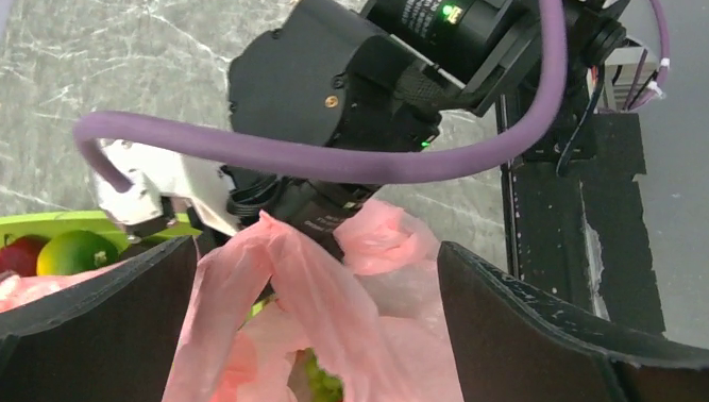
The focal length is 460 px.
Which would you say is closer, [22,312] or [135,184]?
[22,312]

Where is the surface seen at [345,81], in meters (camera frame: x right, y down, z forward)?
(-0.003, -0.045, 0.171)

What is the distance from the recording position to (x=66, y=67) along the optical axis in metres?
0.624

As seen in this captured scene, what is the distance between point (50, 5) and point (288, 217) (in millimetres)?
669

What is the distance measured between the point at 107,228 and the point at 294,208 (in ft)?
1.048

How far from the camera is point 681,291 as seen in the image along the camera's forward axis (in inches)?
16.34

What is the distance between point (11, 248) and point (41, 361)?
50.2cm

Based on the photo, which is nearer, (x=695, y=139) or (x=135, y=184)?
(x=135, y=184)

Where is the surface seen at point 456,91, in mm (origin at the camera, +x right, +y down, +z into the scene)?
(49, -52, 222)

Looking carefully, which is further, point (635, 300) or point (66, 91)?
point (66, 91)

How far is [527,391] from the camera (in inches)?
3.27

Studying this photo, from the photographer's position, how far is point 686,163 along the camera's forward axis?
448 millimetres

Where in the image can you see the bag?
[353,320]

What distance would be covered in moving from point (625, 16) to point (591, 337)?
54.9 centimetres

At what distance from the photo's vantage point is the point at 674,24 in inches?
19.46

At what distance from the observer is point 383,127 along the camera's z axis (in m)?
0.204

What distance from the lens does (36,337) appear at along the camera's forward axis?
69mm

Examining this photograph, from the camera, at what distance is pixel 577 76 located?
458mm
